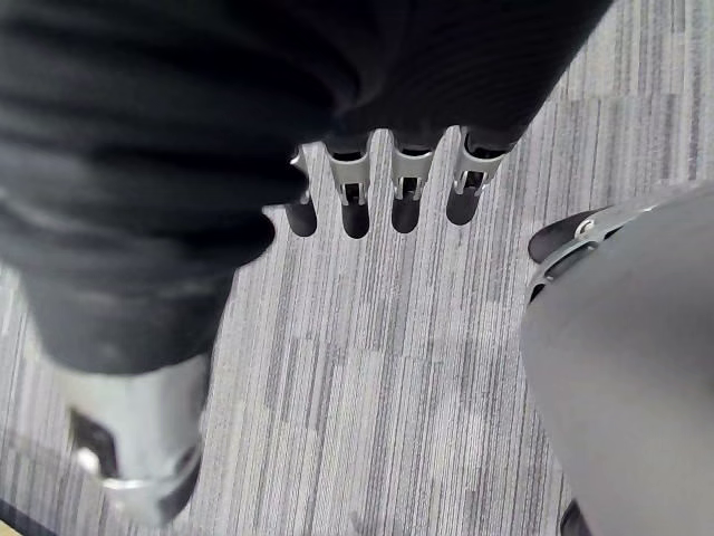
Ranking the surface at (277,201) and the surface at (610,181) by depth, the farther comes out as the surface at (610,181).
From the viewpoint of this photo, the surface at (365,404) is 63 cm away.
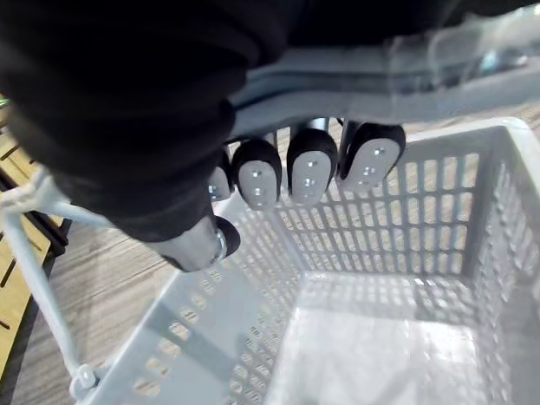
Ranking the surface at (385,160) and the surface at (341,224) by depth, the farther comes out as the surface at (341,224).
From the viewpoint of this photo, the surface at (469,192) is 22 cm away.
